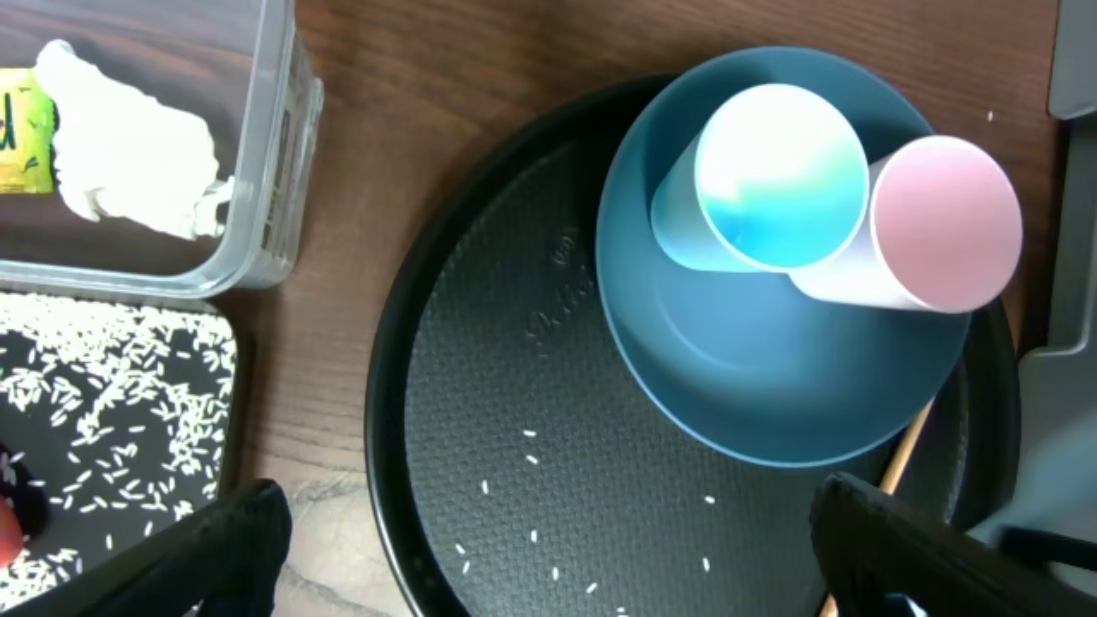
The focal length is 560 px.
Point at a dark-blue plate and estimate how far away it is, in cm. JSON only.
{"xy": [791, 377], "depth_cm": 30.2}
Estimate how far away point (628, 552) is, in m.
0.290
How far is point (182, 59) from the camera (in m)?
0.266
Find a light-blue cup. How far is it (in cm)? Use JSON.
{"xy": [760, 203], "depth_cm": 26.3}
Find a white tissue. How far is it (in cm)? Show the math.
Location: (134, 163)
Opposite edges: (88, 218), (154, 99)
Size in the image = √((154 − 88)² + (218 − 99)²) = 136 px
Actual size ≈ 5.9 cm
Depth = focal length × actual size ÷ size in the image = 560 × 5.9 ÷ 136 = 24.3 cm
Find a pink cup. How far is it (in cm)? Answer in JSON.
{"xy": [928, 259], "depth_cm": 23.4}
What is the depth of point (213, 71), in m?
0.268
